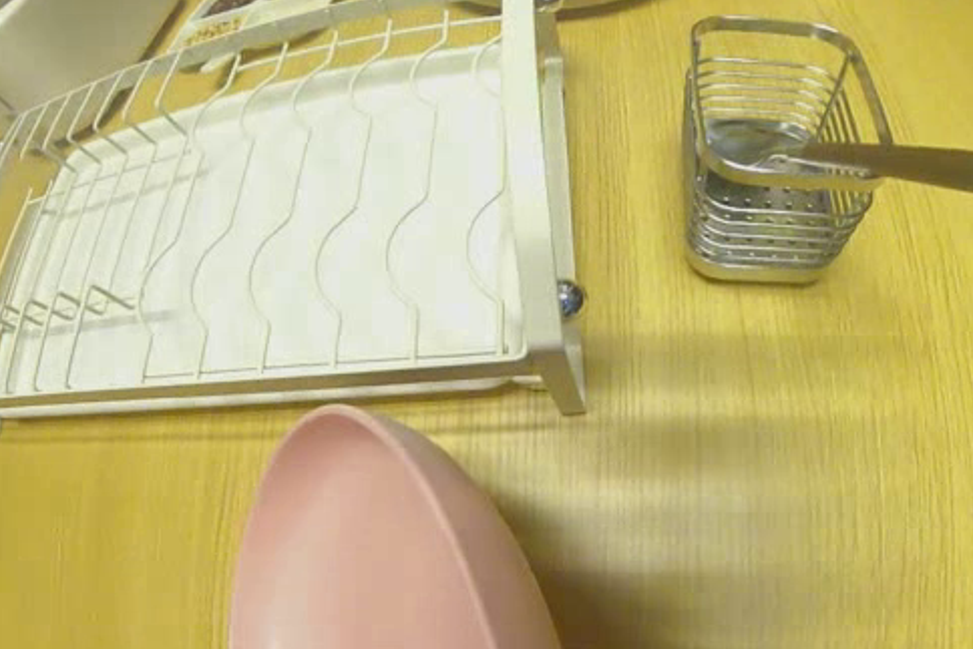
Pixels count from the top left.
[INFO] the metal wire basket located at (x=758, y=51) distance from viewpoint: 0.346 meters.
